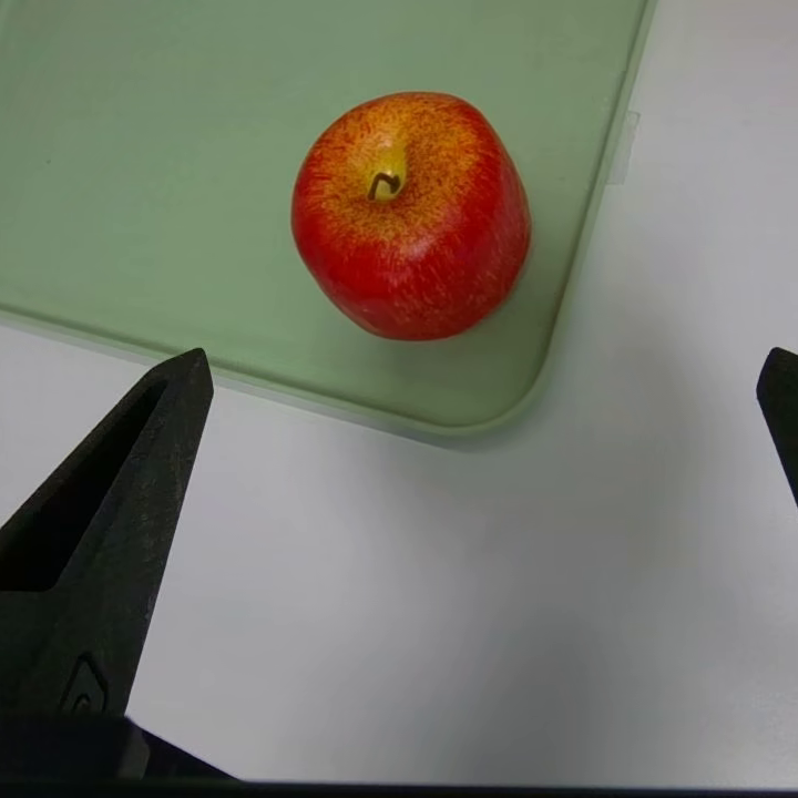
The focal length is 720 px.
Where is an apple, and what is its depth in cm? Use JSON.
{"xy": [411, 223], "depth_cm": 21.1}
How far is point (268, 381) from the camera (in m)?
0.296
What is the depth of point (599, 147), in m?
0.272
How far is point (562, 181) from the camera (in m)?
0.274
